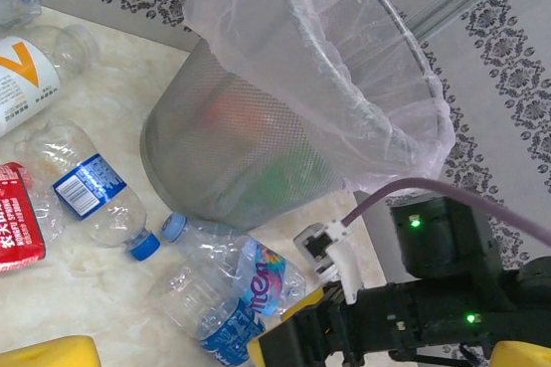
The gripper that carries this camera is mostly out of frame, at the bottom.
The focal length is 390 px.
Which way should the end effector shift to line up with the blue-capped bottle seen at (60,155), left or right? left
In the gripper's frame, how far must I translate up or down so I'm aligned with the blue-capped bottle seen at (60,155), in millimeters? 33 down
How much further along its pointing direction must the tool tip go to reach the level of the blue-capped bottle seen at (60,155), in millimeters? 269
